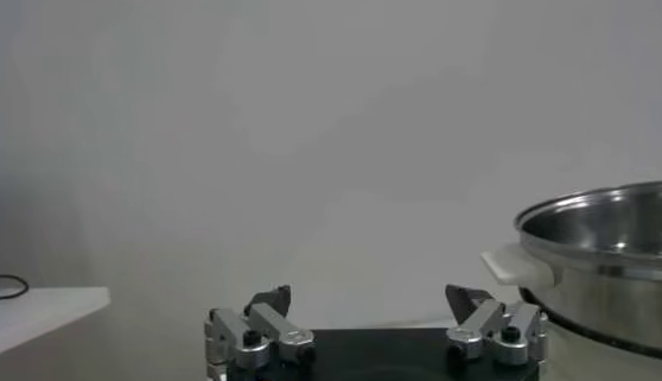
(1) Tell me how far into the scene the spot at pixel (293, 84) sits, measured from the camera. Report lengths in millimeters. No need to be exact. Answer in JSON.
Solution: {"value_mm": 649}
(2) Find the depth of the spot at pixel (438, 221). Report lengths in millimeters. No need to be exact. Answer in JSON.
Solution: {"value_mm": 662}
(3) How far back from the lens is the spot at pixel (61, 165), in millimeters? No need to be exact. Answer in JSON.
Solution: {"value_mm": 702}
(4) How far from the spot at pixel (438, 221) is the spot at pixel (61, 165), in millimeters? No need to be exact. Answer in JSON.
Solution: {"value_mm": 666}
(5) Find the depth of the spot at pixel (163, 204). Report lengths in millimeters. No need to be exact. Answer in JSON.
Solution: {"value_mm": 696}
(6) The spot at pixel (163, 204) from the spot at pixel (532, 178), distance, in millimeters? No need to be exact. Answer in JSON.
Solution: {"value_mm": 636}
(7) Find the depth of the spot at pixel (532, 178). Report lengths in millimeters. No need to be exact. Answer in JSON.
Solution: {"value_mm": 638}
